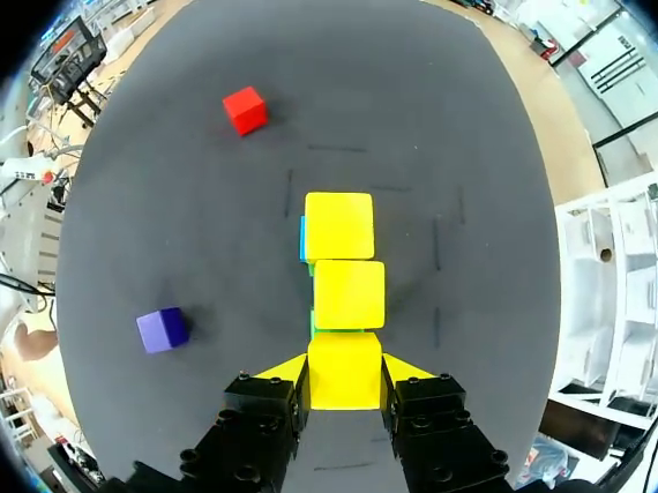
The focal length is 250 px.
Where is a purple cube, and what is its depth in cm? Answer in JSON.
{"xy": [163, 328], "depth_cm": 13.5}
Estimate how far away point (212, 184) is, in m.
0.178
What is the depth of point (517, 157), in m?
0.239
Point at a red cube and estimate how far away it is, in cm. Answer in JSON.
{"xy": [245, 106], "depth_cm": 15.8}
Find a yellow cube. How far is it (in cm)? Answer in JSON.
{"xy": [348, 288], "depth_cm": 10.3}
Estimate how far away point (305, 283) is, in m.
0.186
